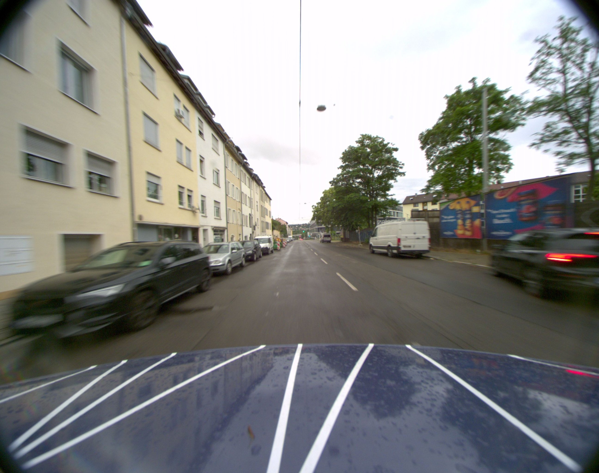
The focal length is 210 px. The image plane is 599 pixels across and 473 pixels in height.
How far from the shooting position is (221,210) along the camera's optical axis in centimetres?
2183

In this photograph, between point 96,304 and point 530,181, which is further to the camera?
point 530,181

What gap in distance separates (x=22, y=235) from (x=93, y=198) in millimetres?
2461

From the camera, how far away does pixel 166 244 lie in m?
12.6

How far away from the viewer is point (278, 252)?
24362 mm

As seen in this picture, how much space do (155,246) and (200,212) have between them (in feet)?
20.6

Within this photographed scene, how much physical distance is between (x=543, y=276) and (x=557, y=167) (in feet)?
52.0

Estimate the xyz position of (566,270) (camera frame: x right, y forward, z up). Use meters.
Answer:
(4.87, 3.86, -0.57)

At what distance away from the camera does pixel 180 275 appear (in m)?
5.11

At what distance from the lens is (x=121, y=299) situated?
3391mm

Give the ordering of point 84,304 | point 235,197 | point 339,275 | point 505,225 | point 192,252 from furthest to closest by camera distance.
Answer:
1. point 235,197
2. point 505,225
3. point 339,275
4. point 192,252
5. point 84,304

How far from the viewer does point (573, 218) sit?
800 centimetres

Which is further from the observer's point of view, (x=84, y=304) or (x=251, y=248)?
(x=251, y=248)

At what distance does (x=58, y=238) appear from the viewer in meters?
6.65

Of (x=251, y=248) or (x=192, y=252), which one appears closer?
(x=192, y=252)

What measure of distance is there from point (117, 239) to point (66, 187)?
2.54m

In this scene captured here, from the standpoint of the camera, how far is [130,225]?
965cm

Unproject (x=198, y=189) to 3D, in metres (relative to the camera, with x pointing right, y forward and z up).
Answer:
(-8.16, 16.76, 3.89)

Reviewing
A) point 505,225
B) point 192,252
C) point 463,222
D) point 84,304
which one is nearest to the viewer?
point 84,304

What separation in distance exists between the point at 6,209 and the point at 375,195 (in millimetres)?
32909

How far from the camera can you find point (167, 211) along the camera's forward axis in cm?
1260

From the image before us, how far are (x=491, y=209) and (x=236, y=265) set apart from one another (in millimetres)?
13825

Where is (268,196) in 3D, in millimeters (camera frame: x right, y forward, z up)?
(-8483, 55568, 11065)
